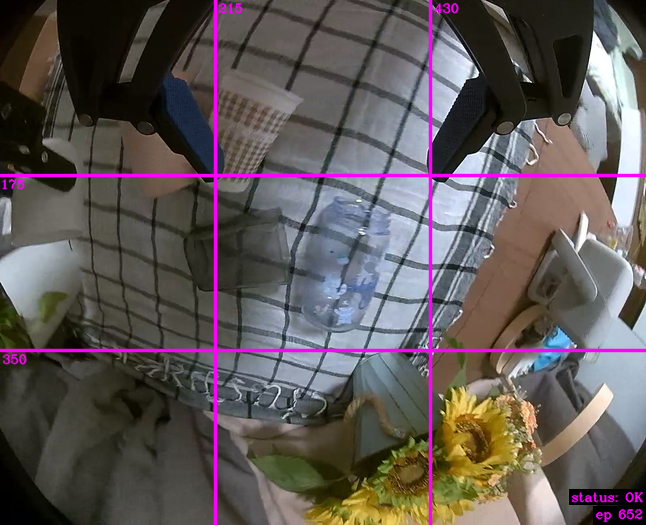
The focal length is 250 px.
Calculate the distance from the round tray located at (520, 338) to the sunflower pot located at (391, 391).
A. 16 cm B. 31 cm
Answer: B
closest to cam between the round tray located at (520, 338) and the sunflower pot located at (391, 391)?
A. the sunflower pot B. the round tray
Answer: A
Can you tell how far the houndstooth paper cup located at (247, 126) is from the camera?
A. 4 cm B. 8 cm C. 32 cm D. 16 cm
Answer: D
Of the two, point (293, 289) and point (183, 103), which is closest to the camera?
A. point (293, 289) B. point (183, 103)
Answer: B
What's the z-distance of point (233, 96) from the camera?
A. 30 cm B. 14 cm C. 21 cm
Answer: B
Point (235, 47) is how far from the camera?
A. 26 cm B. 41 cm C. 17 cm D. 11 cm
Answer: C
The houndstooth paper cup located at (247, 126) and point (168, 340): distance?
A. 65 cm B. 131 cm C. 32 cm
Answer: C
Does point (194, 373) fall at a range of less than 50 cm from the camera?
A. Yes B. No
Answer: A
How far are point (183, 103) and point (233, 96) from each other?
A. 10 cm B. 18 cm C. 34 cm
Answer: A
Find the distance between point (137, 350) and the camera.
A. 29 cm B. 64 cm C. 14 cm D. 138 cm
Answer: A
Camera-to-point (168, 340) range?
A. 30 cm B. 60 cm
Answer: A
